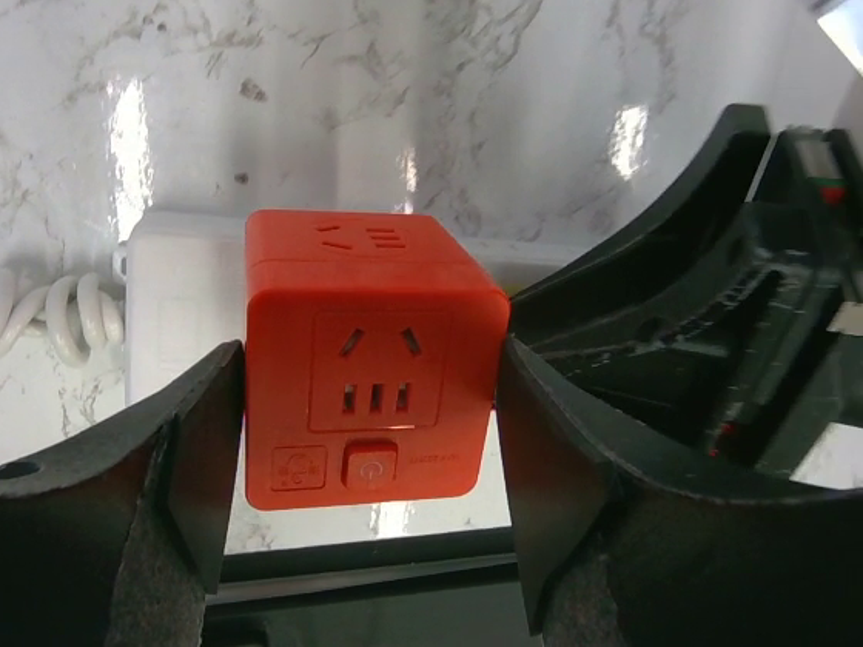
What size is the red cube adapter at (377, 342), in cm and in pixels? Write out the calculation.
Actual span ≈ 7.6 cm
Endpoints: (377, 214), (377, 501)
Span in pixels = 501 − 214 = 287 px
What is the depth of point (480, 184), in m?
0.262
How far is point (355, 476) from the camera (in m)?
0.140
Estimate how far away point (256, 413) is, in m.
0.132
